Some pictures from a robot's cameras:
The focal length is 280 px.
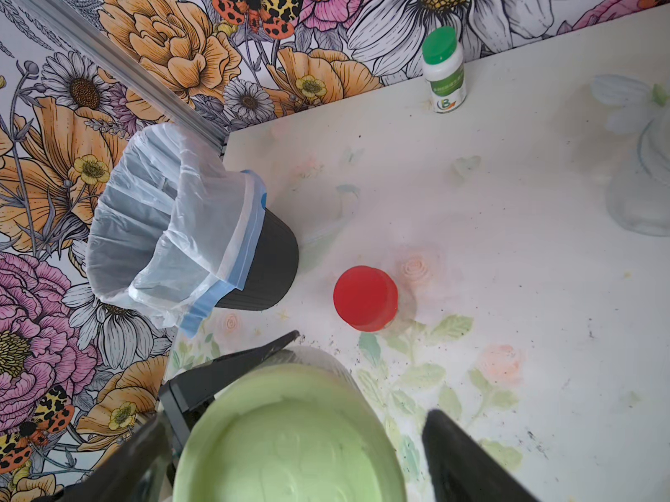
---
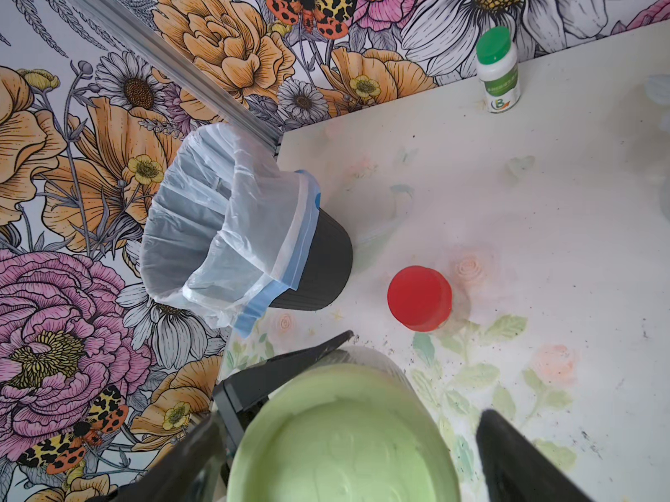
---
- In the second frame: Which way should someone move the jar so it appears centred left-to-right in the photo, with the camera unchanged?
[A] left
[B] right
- [A]
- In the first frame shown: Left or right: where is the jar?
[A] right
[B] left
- [A]
